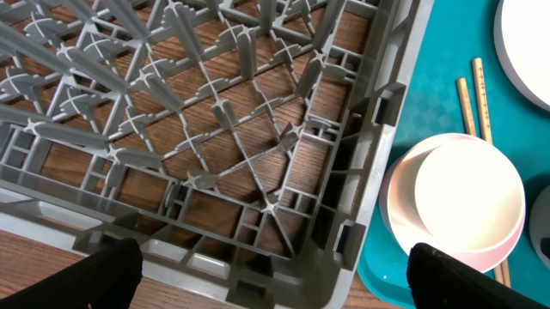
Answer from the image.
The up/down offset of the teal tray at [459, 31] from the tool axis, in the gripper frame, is 6.1 cm up.
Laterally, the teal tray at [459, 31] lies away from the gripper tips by 19.4 cm right.
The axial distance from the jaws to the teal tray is 24.9 cm.
